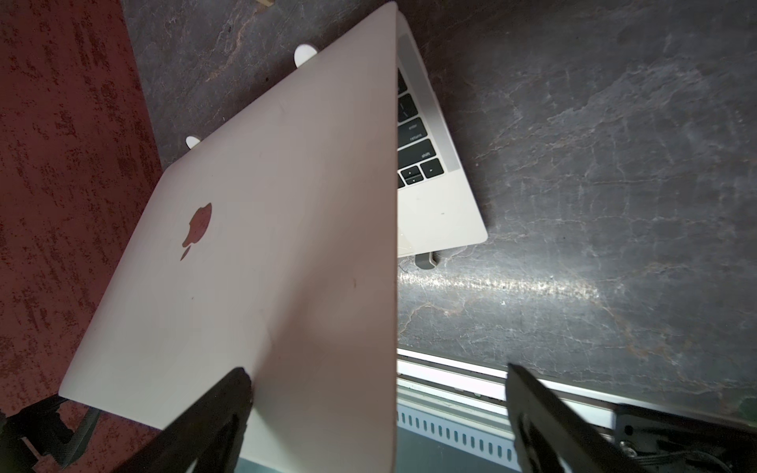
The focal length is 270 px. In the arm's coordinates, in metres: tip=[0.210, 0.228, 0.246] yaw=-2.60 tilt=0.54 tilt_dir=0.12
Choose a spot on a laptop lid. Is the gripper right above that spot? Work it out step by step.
Laptop lid: at (253, 280)
Going straight down, the gripper lands at: (375, 384)
Error right in the picture ~ -0.068 m
Error up in the picture ~ 0.021 m
Picture right, in the arm's axes = (cos(yaw), sin(yaw)) = (cos(-2.60), sin(-2.60)) = (-0.857, -0.516)
Picture up, in the arm's axes = (-sin(yaw), cos(yaw)) = (0.516, -0.857)
Move = error right * picture right + error up * picture up = -0.068 * (-0.857, -0.516) + 0.021 * (0.516, -0.857) = (0.069, 0.017) m
Target = tip + move = (0.210, 0.228) + (0.069, 0.017) = (0.279, 0.245) m
Distance to move = sqrt(0.069**2 + 0.017**2) = 0.071 m
Lined up (within 0.02 m)? 0.071 >= 0.02, so no
